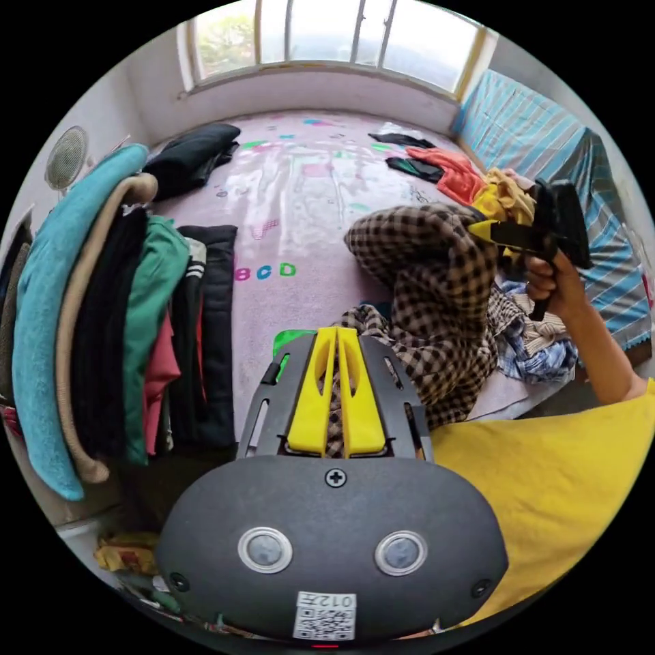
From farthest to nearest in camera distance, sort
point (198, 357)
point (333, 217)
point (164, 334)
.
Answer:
point (333, 217)
point (198, 357)
point (164, 334)

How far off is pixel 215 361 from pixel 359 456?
39.3 cm

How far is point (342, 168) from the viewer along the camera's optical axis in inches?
23.98

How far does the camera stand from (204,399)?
0.33 metres

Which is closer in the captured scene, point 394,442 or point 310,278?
point 394,442

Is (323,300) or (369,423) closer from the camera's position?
(369,423)

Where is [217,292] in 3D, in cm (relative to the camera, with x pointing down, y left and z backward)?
(-9.4, 25.7, -38.8)

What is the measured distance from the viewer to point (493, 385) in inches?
15.85

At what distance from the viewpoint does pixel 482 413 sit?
38.2 cm

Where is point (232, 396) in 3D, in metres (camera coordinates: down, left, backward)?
(0.132, 0.204, -0.359)

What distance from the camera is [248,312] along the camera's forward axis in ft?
1.33

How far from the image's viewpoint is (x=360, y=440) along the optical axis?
0.208 feet

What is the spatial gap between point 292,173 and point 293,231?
0.34 metres

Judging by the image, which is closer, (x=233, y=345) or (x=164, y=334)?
(x=164, y=334)

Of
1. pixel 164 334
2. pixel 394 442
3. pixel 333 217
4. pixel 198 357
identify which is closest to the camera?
pixel 394 442

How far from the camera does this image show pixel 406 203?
56.8 cm

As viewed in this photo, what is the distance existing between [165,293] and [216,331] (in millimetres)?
174

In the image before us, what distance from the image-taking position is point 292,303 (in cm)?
41.9

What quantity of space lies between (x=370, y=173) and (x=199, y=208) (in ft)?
2.20

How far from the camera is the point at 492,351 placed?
360 mm

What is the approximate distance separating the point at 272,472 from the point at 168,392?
31.7cm

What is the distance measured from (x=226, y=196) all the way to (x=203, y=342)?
533 mm

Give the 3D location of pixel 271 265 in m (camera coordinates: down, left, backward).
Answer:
(-0.168, 0.143, -0.443)
